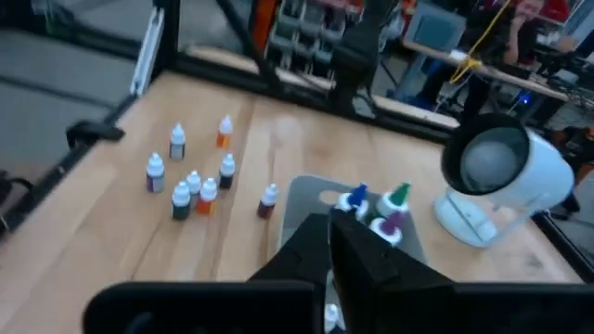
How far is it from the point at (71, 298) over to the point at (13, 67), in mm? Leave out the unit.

2336

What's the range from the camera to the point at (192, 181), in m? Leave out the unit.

0.326

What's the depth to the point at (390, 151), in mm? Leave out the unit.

592

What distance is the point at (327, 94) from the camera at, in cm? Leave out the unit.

66.1

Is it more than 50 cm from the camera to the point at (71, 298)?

no

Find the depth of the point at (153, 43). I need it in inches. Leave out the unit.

20.0

